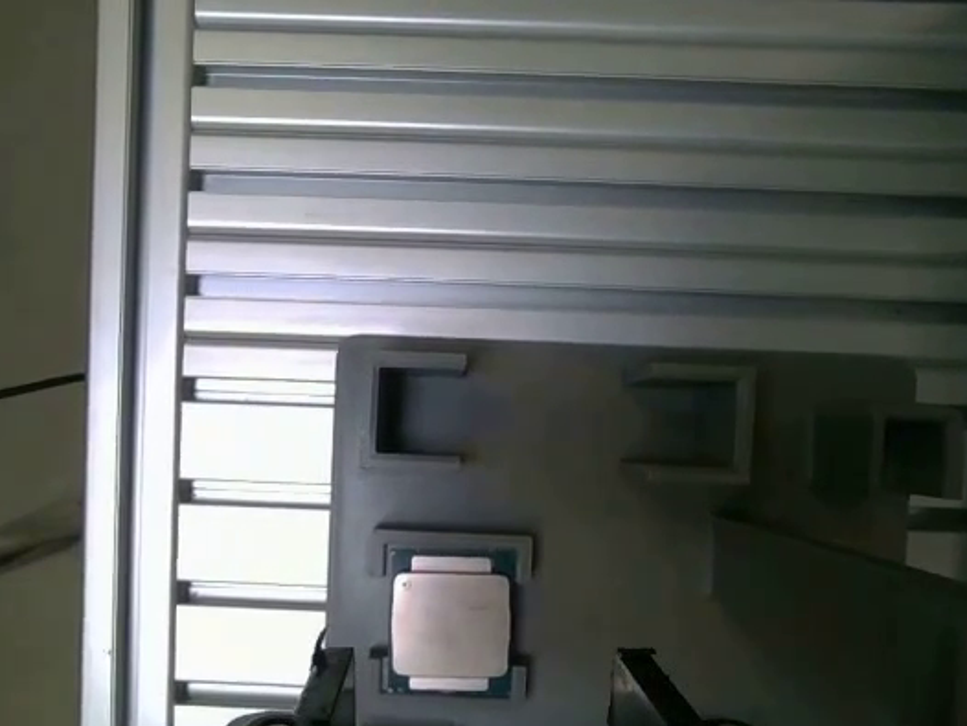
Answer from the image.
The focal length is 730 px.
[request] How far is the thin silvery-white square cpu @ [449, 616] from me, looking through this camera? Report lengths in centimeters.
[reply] 25.9 centimeters
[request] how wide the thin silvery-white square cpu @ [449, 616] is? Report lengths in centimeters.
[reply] 4.2 centimeters
